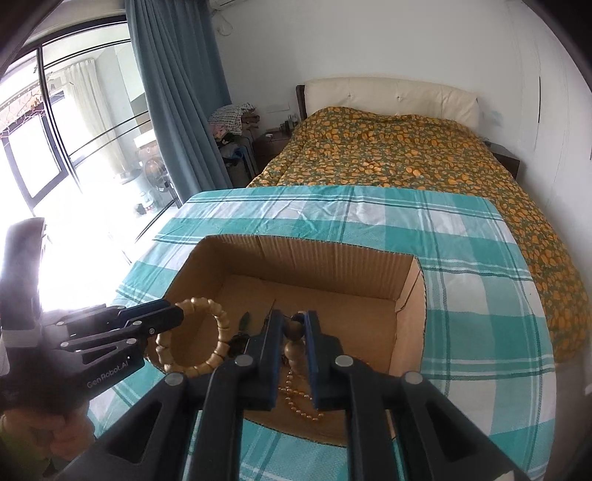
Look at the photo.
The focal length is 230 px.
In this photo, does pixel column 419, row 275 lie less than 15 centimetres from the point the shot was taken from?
No
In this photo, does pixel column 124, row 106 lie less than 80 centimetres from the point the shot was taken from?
No
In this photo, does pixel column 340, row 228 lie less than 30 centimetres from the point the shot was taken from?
No
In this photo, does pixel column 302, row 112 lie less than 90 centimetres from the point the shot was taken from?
No
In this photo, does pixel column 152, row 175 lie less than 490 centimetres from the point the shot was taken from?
Yes
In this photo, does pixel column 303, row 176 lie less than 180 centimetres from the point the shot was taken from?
Yes
